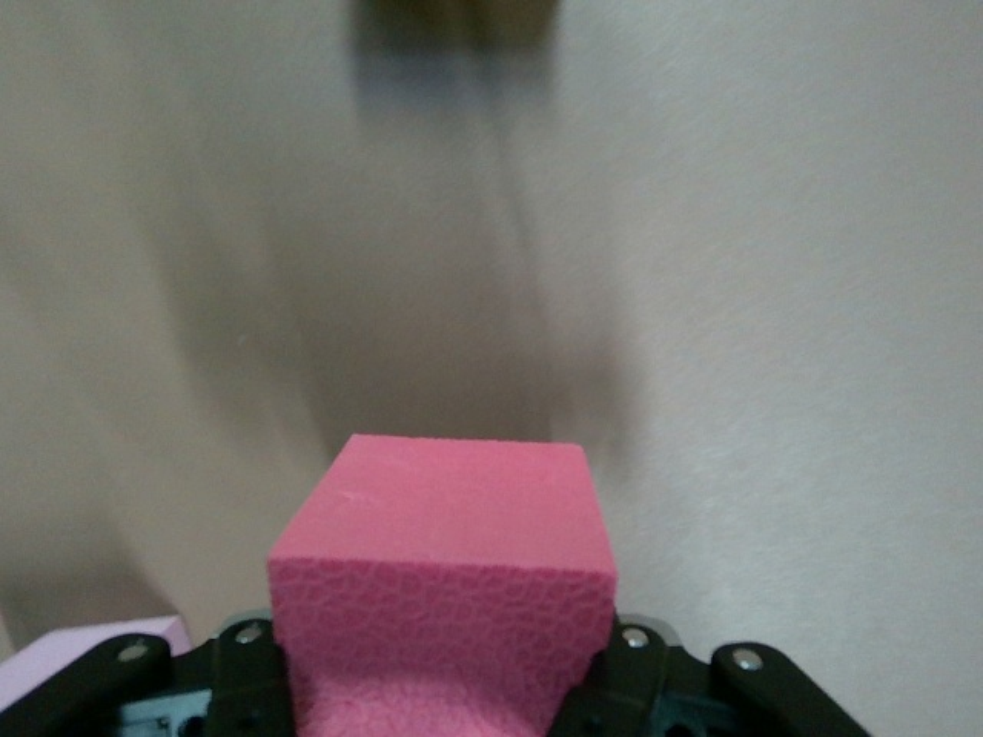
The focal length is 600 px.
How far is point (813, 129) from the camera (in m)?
0.160
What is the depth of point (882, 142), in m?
0.158
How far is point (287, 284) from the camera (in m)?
0.189
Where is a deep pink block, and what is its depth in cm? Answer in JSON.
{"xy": [441, 571], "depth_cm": 10.4}
